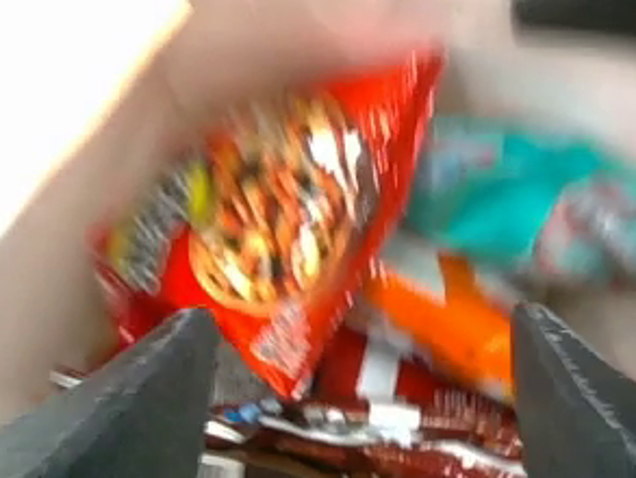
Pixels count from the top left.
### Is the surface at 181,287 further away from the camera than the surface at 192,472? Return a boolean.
True

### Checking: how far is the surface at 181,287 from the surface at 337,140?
7.0 cm

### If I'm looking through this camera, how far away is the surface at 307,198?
27.9 cm

